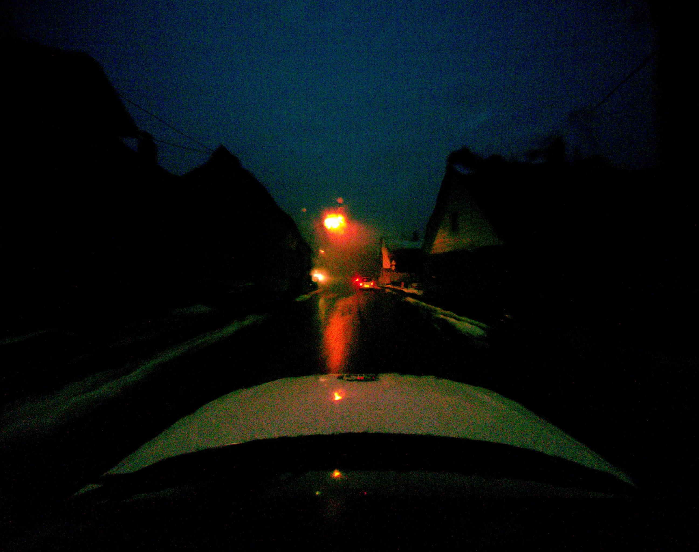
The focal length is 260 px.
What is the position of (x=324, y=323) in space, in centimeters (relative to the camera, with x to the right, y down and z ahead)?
(-97, 153, 834)

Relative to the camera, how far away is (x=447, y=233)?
13685 millimetres

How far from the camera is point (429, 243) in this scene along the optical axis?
1587cm

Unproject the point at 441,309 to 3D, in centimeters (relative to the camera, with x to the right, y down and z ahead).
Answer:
(382, 149, 1141)

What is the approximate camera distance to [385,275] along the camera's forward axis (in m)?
36.2

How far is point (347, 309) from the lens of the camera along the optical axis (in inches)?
478

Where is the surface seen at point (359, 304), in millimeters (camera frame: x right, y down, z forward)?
(253, 1589, 14106)

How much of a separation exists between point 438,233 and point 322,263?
30514 mm

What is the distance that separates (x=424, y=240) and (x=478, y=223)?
16.5 ft

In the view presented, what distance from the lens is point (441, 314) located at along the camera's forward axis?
32.3ft

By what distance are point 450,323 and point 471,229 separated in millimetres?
5332

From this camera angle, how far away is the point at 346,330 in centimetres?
714

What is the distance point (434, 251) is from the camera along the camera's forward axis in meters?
15.2

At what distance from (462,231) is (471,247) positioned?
111 centimetres

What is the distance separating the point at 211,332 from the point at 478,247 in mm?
10430

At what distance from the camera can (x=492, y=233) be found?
10366mm

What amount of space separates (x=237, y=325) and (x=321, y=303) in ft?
118

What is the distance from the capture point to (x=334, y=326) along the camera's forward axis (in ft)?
25.4
